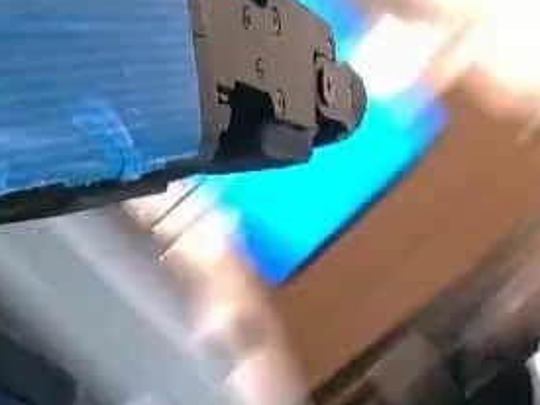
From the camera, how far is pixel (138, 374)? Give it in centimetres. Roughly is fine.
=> I'd estimate 109 centimetres.
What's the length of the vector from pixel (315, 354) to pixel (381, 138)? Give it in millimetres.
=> Around 2733 millimetres, point to point.
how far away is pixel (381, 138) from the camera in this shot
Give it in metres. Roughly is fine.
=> 1.25 metres, roughly.
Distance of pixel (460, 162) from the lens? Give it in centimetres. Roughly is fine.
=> Estimated at 397 centimetres.
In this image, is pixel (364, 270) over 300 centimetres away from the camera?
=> Yes
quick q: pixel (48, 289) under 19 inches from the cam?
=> No
